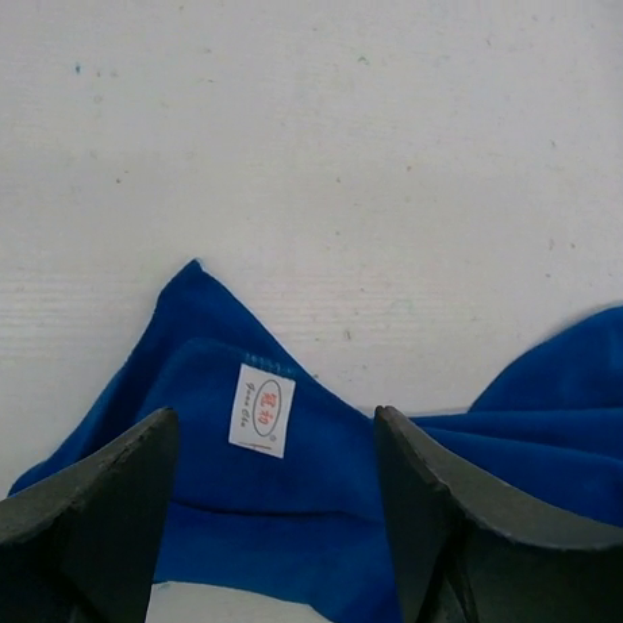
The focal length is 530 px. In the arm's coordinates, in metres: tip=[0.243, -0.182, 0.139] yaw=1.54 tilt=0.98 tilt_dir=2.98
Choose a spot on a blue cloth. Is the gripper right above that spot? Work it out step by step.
Blue cloth: at (602, 425)
Where the gripper would land: (248, 408)
Error right in the image ≈ 0.206 m
Error up in the image ≈ -0.012 m
Image right, in the arm's axes = (cos(yaw), sin(yaw)) = (cos(1.54), sin(1.54)) = (0.031, 1.000)
Image up, in the arm's axes = (-sin(yaw), cos(yaw)) = (-1.000, 0.031)
Move = error right × image right + error up × image up = 0.206 × (0.031, 1.000) + (-0.012) × (-1.000, 0.031) = (0.018, 0.206) m
Target = tip + move = (0.243, -0.182) + (0.018, 0.206) = (0.261, 0.024) m
Distance to move = √(0.018² + 0.206²) = 0.207 m
Lined up (within 0.02 m)? 0.207 ≥ 0.02, so no
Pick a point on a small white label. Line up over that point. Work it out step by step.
Small white label: at (262, 397)
Where the gripper would land: (248, 408)
Error right in the image ≈ 0.007 m
Error up in the image ≈ 0.004 m
Image right, in the arm's axes = (cos(yaw), sin(yaw)) = (cos(1.54), sin(1.54)) = (0.031, 1.000)
Image up, in the arm's axes = (-sin(yaw), cos(yaw)) = (-1.000, 0.031)
Move = error right × image right + error up × image up = 0.007 × (0.031, 1.000) + 0.004 × (-1.000, 0.031) = (-0.004, 0.007) m
Target = tip + move = (0.243, -0.182) + (-0.004, 0.007) = (0.239, -0.175) m
Distance to move = √((-0.004)² + 0.007²) = 0.008 m
Lined up to begin with (within 0.02 m)? 0.008 < 0.02, so yes
